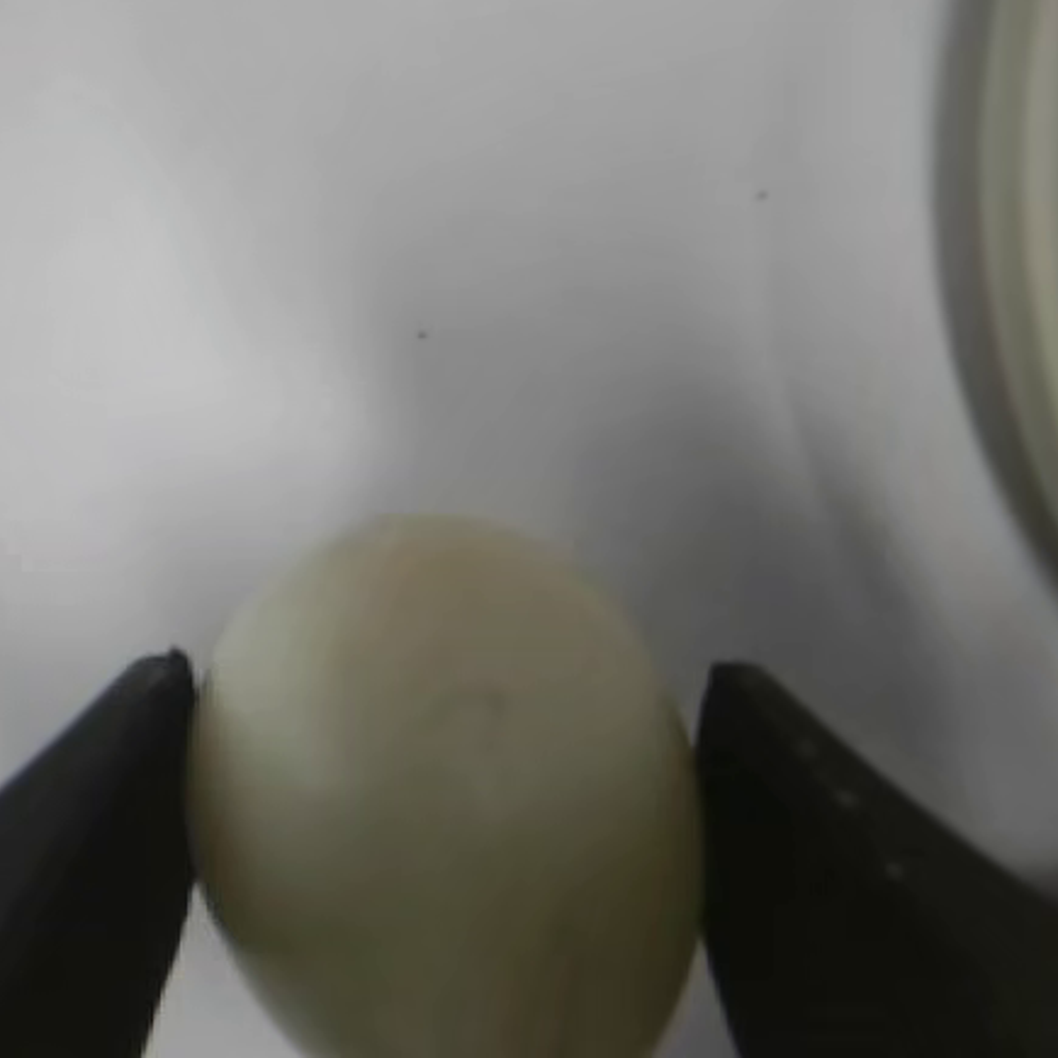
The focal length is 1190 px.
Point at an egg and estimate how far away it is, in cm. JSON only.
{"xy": [443, 801], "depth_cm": 9.4}
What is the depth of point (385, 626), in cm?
10.2
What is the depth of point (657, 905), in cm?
9.8
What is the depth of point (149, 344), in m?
0.163
